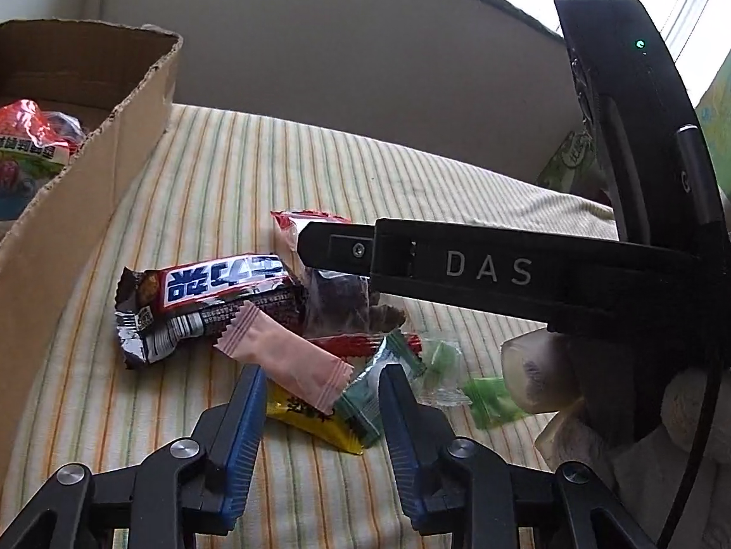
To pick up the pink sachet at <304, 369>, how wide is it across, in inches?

about 0.7 inches

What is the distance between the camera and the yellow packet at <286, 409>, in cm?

about 13.3 centimetres

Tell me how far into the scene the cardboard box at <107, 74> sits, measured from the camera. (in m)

about 0.205 metres

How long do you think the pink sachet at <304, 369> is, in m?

about 0.048 metres

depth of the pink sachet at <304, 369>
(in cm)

about 13.7 centimetres

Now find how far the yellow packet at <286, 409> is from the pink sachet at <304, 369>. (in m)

about 0.016 metres

